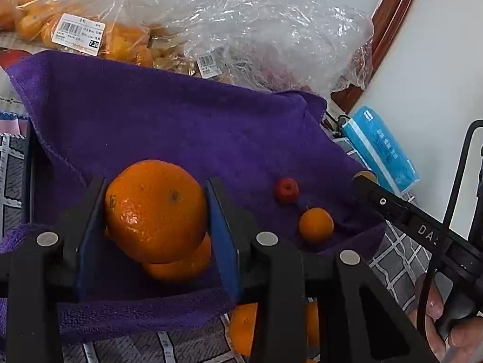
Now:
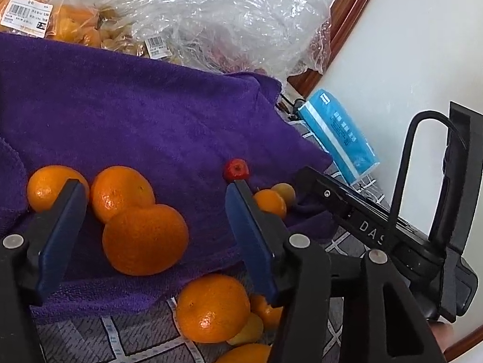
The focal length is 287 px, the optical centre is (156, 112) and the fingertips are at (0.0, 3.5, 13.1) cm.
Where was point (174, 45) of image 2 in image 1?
[224, 64]
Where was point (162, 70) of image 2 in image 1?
[214, 89]
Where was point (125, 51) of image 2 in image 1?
[177, 70]
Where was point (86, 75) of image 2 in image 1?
[142, 95]
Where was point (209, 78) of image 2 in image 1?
[258, 98]
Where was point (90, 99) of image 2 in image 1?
[146, 118]
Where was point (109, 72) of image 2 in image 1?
[163, 92]
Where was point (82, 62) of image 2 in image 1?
[137, 81]
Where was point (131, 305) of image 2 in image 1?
[188, 321]
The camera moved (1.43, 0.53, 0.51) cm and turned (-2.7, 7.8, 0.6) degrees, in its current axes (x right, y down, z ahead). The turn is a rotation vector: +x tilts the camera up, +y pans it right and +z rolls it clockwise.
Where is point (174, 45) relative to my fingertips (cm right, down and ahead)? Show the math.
Same point in image 1: (224, 64)
Lens distortion: too large to triangulate
Depth by eye ≈ 33.2 cm
Right of the camera = (x − centre x) × depth ÷ focal length = (174 − 156) × 33.2 ÷ 287 = 2.1 cm
Down from the camera = (y − centre y) × depth ÷ focal length = (45 − 112) × 33.2 ÷ 287 = -7.8 cm
Offset = (right, down, depth) − fingertips = (2.1, -7.8, 33.2) − (0.0, 3.5, 13.1) = (2.1, -11.3, 20.1) cm
Would closing now pinch that exact spot? no
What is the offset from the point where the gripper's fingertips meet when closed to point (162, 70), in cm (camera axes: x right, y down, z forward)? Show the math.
Same point in image 1: (214, 89)
Lens distortion: too large to triangulate
Depth by eye ≈ 29.8 cm
Right of the camera = (x − centre x) × depth ÷ focal length = (162 − 156) × 29.8 ÷ 287 = 0.6 cm
Down from the camera = (y − centre y) × depth ÷ focal length = (70 − 112) × 29.8 ÷ 287 = -4.4 cm
Offset = (right, down, depth) − fingertips = (0.6, -4.4, 29.8) − (0.0, 3.5, 13.1) = (0.6, -7.9, 16.7) cm
Would closing now pinch that exact spot? no
